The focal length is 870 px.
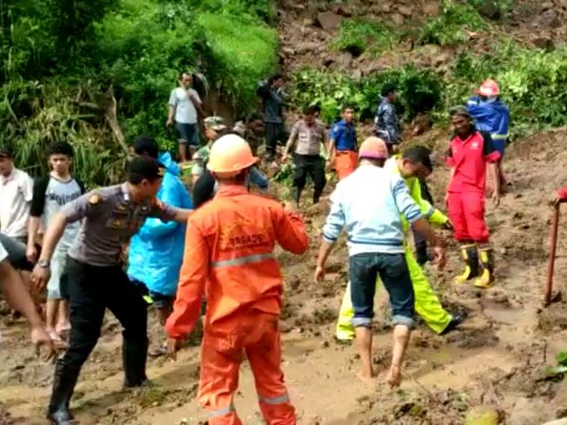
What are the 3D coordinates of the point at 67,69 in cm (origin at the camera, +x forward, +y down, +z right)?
(1391, -229, -345)

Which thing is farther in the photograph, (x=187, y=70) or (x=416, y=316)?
(x=187, y=70)

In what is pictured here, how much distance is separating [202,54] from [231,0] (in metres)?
4.61

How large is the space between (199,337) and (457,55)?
13319 millimetres

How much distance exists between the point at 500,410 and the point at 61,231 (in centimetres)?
284

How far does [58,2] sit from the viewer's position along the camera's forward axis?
13.8 metres

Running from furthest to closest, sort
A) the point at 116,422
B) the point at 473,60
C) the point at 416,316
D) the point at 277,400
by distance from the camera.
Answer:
the point at 473,60 → the point at 416,316 → the point at 116,422 → the point at 277,400

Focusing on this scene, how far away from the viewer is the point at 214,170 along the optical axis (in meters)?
4.62

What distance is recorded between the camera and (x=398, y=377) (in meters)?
5.81

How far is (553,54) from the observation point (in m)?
16.9

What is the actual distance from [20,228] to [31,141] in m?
4.78

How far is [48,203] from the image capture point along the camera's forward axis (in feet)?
22.8

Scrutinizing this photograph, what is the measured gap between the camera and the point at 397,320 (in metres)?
5.74

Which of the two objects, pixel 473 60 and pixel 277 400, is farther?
pixel 473 60

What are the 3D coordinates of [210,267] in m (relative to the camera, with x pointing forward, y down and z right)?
(4.60, 0.29, -0.39)

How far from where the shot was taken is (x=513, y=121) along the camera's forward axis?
15579 mm

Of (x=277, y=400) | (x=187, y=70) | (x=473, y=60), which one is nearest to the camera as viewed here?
(x=277, y=400)

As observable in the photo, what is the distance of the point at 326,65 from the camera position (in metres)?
19.3

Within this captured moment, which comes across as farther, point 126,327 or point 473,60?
point 473,60

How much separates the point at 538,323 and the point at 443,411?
2.06 meters

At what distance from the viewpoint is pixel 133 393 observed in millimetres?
6296

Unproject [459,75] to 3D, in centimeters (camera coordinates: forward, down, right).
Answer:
(1789, -284, 364)

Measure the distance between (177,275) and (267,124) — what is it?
856 centimetres
